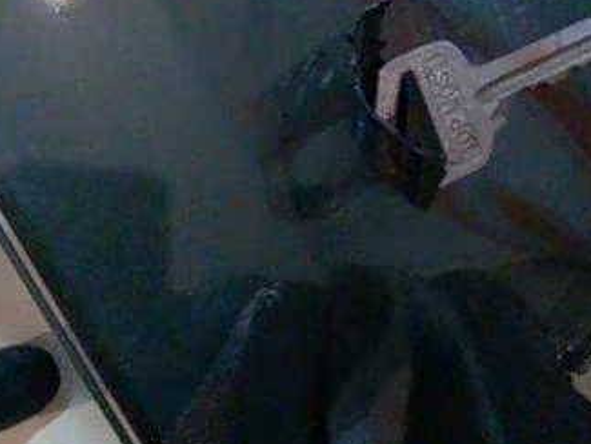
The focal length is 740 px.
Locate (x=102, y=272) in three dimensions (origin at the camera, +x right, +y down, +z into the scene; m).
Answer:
(-0.029, 0.007, 0.109)

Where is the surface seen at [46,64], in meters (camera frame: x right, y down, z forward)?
(-0.039, -0.025, 0.115)

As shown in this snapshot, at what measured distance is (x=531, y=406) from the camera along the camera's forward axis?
7.0cm

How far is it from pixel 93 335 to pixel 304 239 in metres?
0.037

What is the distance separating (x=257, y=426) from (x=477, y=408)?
0.070 feet

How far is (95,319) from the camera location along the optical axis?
10.6cm

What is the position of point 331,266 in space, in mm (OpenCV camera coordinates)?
(6, 7, 119)

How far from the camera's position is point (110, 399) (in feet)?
0.347

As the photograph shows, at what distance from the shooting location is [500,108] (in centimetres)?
12.2

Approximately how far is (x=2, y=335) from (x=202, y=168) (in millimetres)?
582

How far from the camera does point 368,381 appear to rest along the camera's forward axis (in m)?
0.101

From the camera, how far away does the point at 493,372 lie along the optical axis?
74mm

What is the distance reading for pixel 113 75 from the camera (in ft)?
0.397

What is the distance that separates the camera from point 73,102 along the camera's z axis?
0.115 m

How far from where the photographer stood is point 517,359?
0.249ft

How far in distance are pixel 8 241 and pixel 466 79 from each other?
0.075 m
